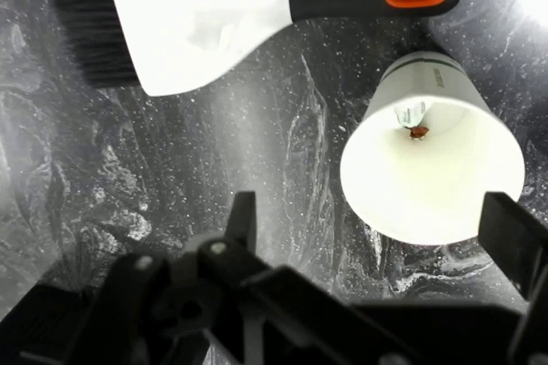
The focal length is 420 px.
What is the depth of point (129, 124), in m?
0.376
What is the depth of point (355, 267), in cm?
40.2
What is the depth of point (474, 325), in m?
0.089
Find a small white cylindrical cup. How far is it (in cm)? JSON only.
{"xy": [427, 196], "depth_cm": 24.0}
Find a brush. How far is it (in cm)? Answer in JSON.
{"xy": [199, 17], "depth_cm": 27.3}
